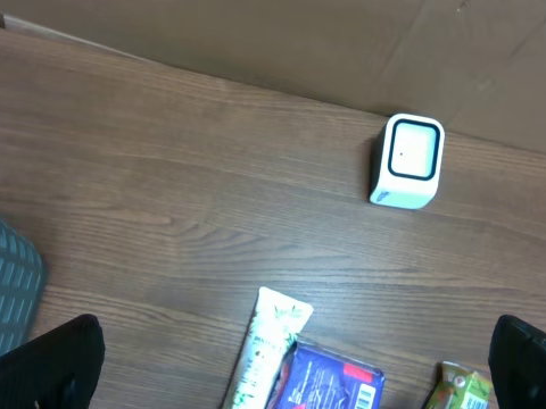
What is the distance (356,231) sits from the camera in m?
0.562

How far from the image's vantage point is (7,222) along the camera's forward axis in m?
0.524

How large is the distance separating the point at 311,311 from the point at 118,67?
0.497 meters

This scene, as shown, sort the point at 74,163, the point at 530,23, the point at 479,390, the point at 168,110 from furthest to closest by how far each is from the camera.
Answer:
the point at 168,110 → the point at 74,163 → the point at 479,390 → the point at 530,23

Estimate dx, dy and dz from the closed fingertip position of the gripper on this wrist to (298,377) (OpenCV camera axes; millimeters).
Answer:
(27, 171, 339)

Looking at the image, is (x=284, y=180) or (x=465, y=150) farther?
(x=465, y=150)

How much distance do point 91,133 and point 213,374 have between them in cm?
39.8

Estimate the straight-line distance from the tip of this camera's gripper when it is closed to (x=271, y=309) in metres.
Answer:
0.415

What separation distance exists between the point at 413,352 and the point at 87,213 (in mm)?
503

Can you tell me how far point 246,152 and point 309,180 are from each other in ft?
0.359

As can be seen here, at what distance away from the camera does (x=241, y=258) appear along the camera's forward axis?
53.3cm

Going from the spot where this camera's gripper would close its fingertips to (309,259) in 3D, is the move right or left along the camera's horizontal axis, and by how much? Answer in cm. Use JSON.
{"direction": "right", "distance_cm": 5.1}

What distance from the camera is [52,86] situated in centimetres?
59.8

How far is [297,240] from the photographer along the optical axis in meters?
0.549

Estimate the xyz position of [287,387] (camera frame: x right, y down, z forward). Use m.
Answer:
(0.017, 0.216, 0.431)

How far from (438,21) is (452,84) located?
0.396ft

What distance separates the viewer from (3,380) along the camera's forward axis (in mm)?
67

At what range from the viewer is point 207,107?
61.0cm

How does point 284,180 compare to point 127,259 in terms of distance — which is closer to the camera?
point 127,259

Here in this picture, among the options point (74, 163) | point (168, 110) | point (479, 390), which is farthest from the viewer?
point (168, 110)

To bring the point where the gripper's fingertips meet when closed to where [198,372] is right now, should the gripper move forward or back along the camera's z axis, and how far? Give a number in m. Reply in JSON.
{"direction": "forward", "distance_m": 0.384}

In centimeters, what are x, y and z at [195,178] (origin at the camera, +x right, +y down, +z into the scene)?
(-11.7, -3.9, 56.7)

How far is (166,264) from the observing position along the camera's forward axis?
522 millimetres

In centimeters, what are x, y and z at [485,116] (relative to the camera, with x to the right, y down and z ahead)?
(34.8, -14.5, 58.6)

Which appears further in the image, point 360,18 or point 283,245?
point 283,245

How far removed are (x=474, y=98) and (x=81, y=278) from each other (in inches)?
24.86

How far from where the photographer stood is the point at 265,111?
0.617 m
